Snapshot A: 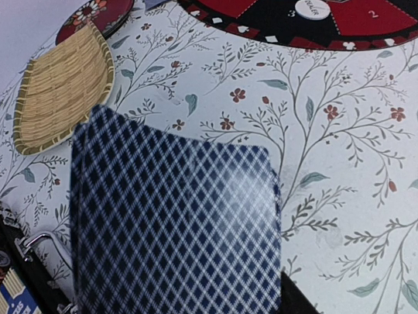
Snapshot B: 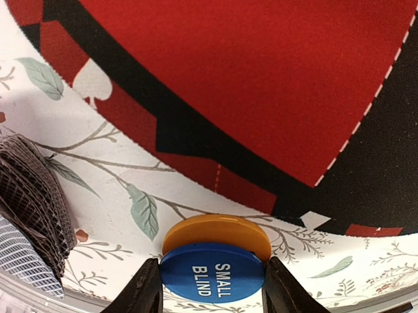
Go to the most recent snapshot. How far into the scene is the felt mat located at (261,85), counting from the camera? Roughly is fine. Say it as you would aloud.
six centimetres

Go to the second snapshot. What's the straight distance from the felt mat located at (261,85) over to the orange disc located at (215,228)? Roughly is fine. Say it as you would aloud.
five centimetres

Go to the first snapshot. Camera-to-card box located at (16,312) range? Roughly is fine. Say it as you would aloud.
nineteen centimetres

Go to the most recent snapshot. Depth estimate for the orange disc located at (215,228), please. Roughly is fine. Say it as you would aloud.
eight centimetres

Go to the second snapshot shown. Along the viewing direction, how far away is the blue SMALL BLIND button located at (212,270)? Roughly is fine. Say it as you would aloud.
eight centimetres

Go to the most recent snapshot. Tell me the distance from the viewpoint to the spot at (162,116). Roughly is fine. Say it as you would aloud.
seven centimetres

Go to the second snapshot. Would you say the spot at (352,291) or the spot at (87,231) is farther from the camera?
the spot at (352,291)

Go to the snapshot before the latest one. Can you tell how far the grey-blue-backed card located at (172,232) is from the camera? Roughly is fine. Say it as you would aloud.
six centimetres

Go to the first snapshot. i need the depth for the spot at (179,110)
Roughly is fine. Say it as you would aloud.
twenty-seven centimetres

